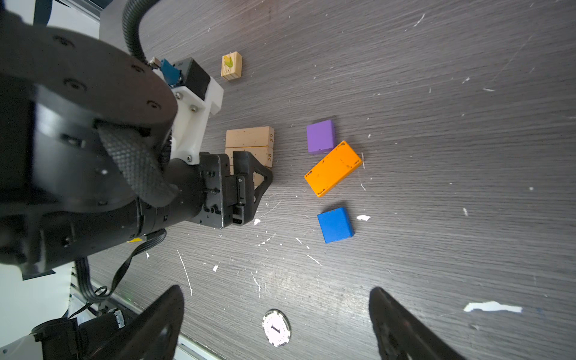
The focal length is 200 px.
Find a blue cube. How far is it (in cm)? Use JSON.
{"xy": [334, 225], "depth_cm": 21.2}
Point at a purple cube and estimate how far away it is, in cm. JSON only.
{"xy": [320, 137], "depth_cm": 22.6}
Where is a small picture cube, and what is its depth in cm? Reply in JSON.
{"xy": [231, 66], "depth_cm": 30.2}
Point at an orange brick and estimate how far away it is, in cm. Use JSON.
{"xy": [332, 168], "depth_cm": 21.8}
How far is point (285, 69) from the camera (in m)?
0.273
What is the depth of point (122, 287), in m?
0.448
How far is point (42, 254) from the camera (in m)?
0.094
